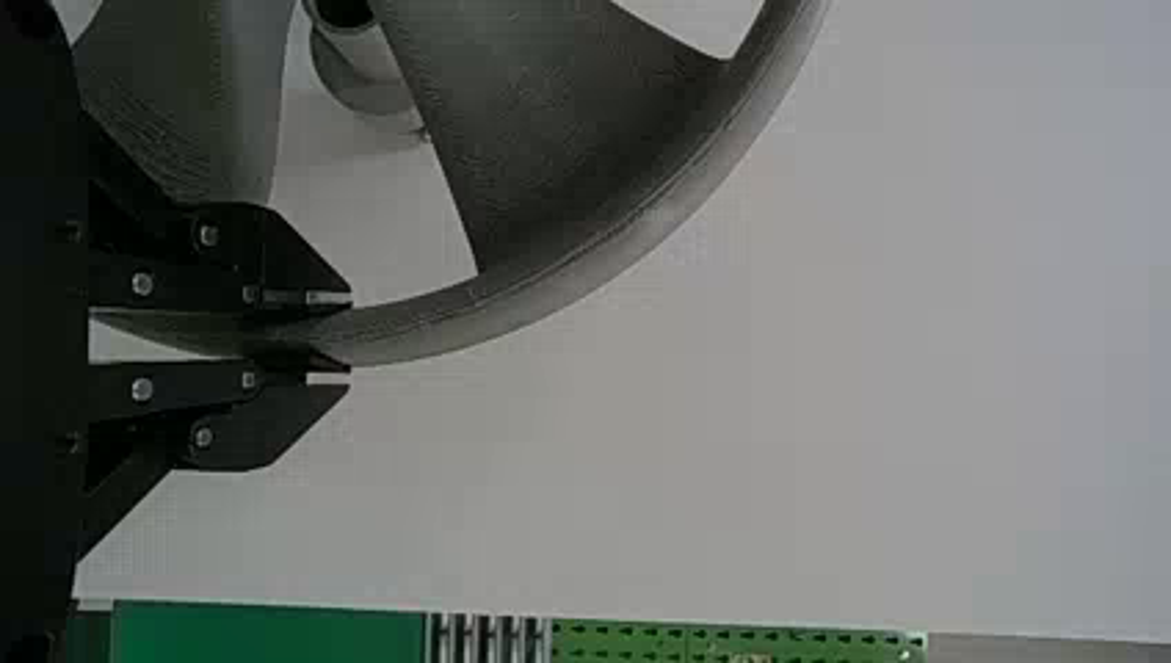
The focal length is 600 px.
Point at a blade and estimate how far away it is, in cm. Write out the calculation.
Pixel: (553, 89)
Endpoints: (432, 135), (669, 37)
Size in pixels = √((669 − 432)² + (135 − 37)²) = 256 px
Real size ≈ 6.8 cm
Depth = focal length × real size ÷ size in pixels = 600 × 6.8 ÷ 256 = 15.9 cm
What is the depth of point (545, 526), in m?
0.342
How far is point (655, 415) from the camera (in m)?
0.342
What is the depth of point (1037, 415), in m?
0.342
